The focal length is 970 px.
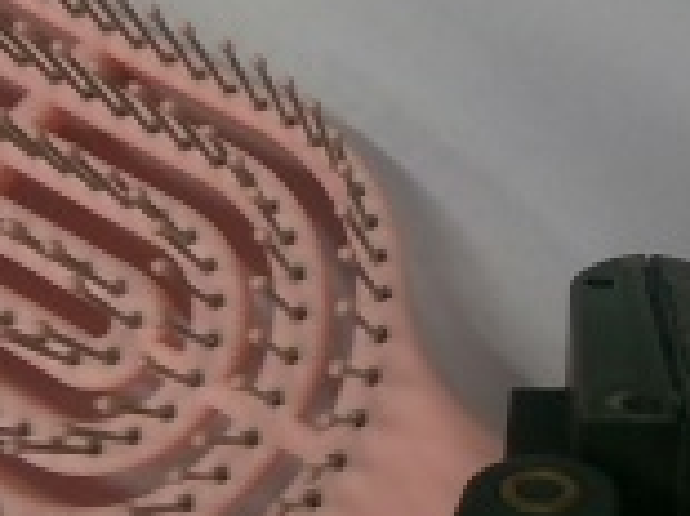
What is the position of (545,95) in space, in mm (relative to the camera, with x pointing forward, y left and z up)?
(133, -28, 23)

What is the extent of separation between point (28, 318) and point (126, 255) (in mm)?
15

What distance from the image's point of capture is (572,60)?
133 mm

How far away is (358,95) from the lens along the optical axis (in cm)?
13.7

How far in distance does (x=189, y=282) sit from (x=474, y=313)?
3.7cm

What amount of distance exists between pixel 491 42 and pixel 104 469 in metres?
0.077

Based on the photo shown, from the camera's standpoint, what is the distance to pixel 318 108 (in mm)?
138

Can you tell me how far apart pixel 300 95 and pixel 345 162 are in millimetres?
12

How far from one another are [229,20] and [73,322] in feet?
0.153

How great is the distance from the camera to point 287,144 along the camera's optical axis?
0.137 meters

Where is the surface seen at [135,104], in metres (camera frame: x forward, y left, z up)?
(0.140, 0.027, 0.021)

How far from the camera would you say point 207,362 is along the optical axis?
0.131 meters

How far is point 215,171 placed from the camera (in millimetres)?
137

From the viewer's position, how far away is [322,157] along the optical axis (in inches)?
5.35

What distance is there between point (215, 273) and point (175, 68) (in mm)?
30

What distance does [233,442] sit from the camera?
0.427 ft

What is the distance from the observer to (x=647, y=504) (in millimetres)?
72

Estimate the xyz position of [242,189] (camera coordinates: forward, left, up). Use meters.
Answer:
(0.136, 0.013, 0.009)
